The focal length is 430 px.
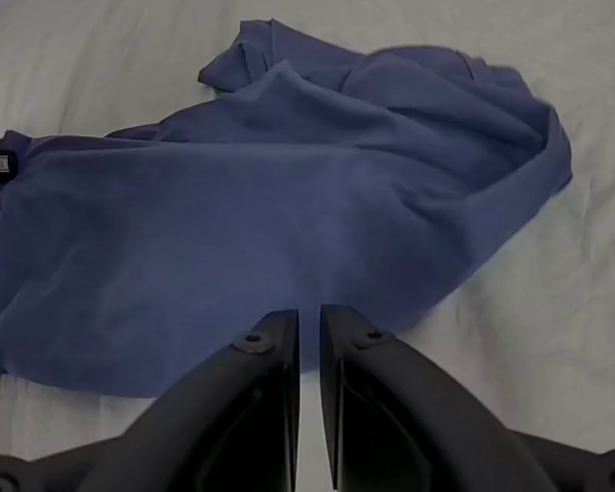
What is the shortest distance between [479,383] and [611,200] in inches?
5.34

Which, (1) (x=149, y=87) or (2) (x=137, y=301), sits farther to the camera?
(1) (x=149, y=87)

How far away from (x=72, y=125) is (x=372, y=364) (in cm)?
45.4

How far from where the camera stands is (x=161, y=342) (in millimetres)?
251

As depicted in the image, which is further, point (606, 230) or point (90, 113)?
point (90, 113)

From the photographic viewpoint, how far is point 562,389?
7.50 inches

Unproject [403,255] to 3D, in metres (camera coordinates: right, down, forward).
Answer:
(0.047, 0.006, 0.212)

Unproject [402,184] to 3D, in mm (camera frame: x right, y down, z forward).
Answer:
(50, -31, 225)

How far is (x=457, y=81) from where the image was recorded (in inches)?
10.27

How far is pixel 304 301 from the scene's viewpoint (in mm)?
232

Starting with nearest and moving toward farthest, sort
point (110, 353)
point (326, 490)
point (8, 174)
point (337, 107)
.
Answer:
1. point (326, 490)
2. point (110, 353)
3. point (337, 107)
4. point (8, 174)

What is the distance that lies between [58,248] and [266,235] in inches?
6.97

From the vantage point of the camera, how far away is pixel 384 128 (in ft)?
0.83

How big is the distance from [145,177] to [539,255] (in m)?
0.26

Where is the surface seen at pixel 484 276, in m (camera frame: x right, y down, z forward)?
(0.098, 0.021, 0.233)

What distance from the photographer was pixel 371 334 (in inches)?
3.80

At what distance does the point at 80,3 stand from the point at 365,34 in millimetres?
637

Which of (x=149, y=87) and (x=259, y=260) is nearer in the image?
(x=259, y=260)

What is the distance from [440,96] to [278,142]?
0.12 m

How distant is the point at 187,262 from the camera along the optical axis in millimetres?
266

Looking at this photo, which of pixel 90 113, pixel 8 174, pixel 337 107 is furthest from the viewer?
pixel 90 113

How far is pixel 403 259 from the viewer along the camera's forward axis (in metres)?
0.21

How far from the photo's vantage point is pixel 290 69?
322mm
